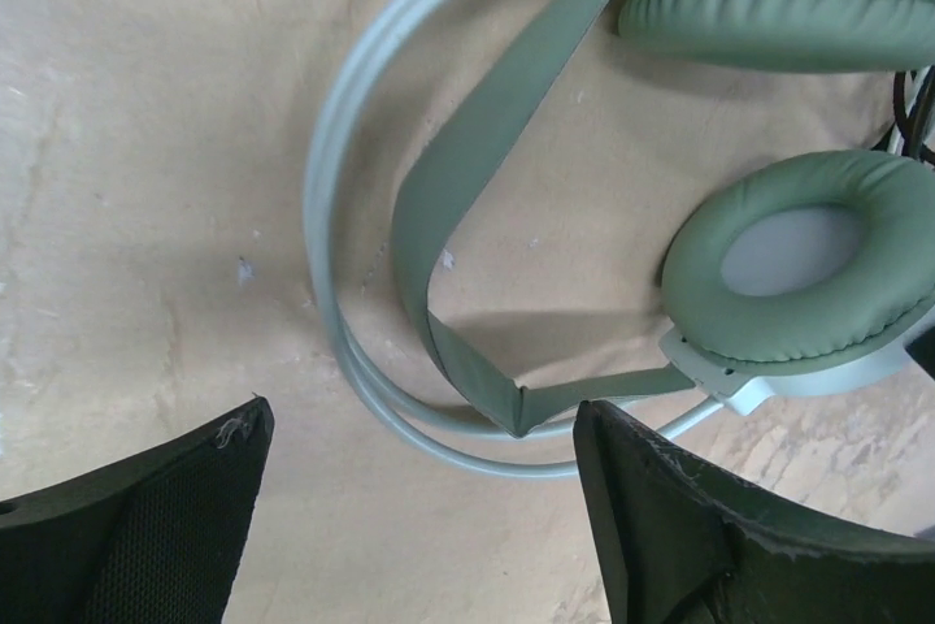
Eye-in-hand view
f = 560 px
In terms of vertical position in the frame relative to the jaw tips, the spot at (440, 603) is further down.
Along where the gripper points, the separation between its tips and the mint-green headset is 4.3cm.
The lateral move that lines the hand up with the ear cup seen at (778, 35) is 9.7cm to the right.
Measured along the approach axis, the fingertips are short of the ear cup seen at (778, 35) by 8.3cm.
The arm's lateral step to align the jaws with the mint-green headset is 12.7cm to the right.
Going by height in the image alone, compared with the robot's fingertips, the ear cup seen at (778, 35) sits higher.
